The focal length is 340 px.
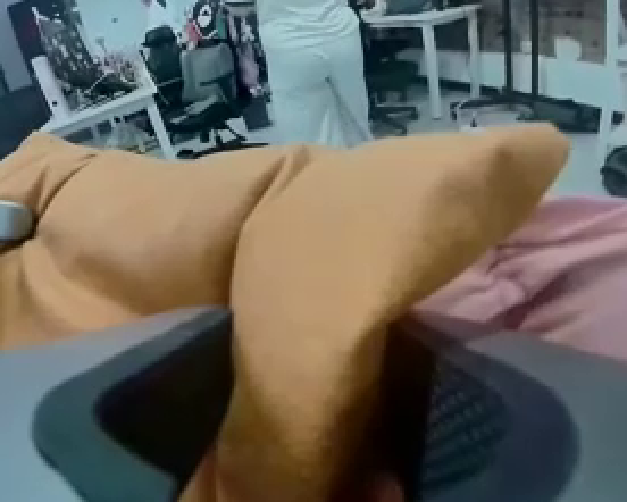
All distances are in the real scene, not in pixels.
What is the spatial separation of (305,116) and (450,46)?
6.351ft

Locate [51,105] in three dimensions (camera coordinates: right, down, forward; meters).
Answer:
(-1.259, -0.603, 1.284)

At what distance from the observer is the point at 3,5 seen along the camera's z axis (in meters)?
2.834

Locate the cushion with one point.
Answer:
[307,255]

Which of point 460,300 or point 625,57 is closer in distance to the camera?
point 460,300

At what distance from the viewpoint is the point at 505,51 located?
178.3 cm

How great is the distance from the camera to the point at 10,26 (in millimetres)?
3055

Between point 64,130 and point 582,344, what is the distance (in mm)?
1810

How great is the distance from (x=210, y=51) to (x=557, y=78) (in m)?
2.323

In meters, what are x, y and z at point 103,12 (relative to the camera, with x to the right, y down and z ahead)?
(-2.757, -2.847, 3.219)

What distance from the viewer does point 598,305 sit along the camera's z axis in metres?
0.133

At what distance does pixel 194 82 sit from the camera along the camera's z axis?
198.1cm

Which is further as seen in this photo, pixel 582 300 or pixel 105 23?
pixel 105 23

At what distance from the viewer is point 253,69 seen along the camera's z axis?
2043mm

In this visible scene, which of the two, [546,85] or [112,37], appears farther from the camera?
[112,37]

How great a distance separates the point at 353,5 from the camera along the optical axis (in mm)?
1991

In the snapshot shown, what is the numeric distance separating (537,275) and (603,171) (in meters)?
1.688

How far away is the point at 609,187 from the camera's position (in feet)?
4.018
